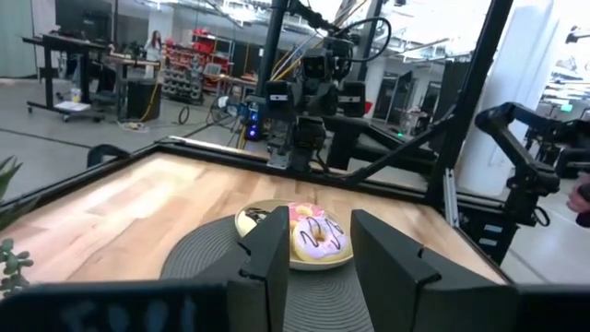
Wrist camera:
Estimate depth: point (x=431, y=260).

Approximately 0.068 m.

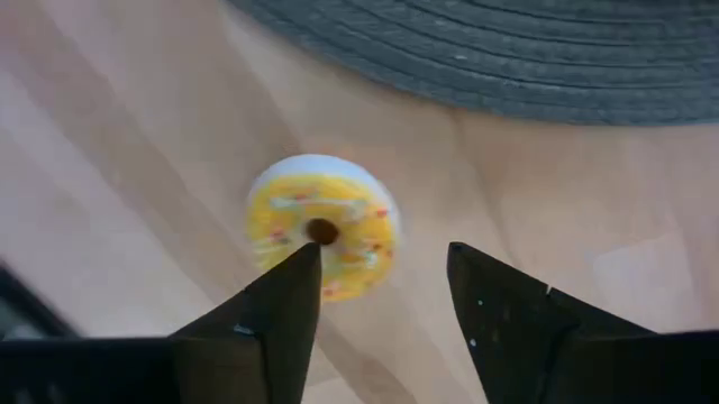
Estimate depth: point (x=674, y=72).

Approximately 0.092 m.

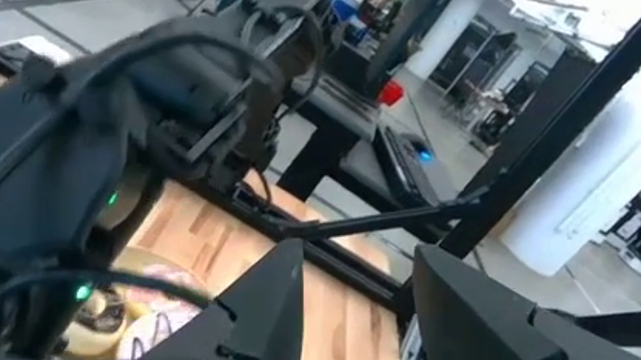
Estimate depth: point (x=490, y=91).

Approximately 4.715 m.

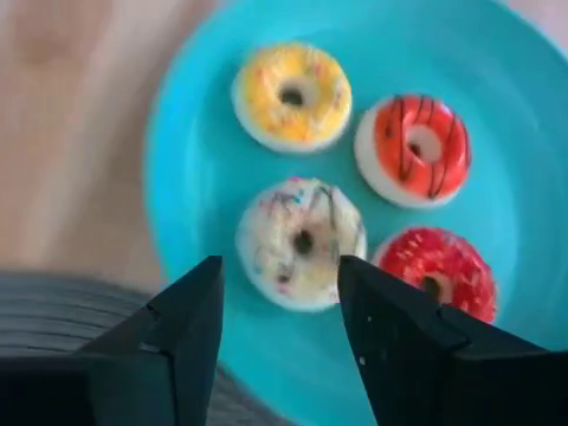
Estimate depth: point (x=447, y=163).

Approximately 0.160 m.

